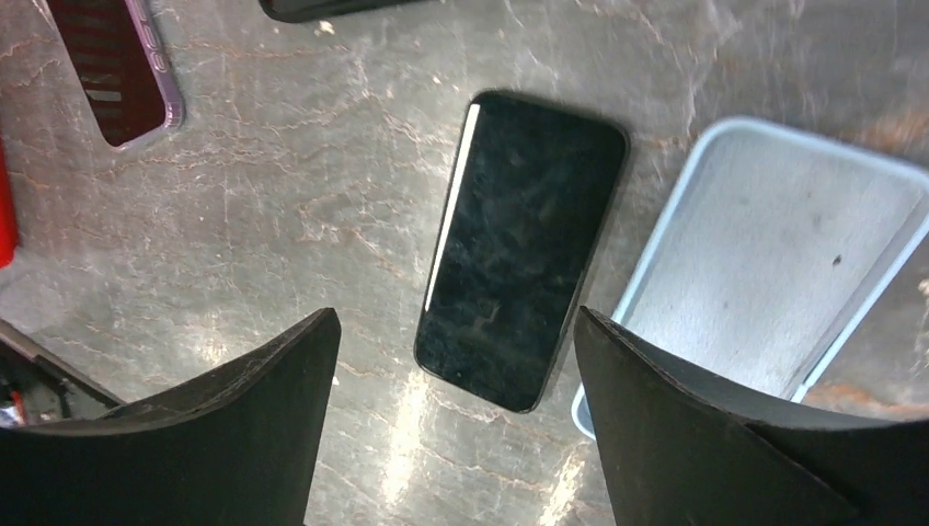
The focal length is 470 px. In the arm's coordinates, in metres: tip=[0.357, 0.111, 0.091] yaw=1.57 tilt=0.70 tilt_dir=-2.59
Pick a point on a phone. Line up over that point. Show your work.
Phone: pixel (540, 159)
Going straight down, the gripper lands at: (525, 256)
Gap right in the image ≈ 0.006 m
Gap up in the image ≈ 0.044 m
Image right, in the arm's axes = (cos(yaw), sin(yaw)) = (cos(1.57), sin(1.57)) = (0.001, 1.000)
Image up, in the arm's axes = (-sin(yaw), cos(yaw)) = (-1.000, 0.001)
Move = gap right × image right + gap up × image up = 0.006 × (0.001, 1.000) + 0.044 × (-1.000, 0.001) = (-0.044, 0.006) m
Goal = tip + move = (0.357, 0.111) + (-0.044, 0.006) = (0.313, 0.117) m
Length of the move = √((-0.044)² + 0.006²) = 0.044 m
Lined up already (within 0.02 m)? 0.044 ≥ 0.02, so no
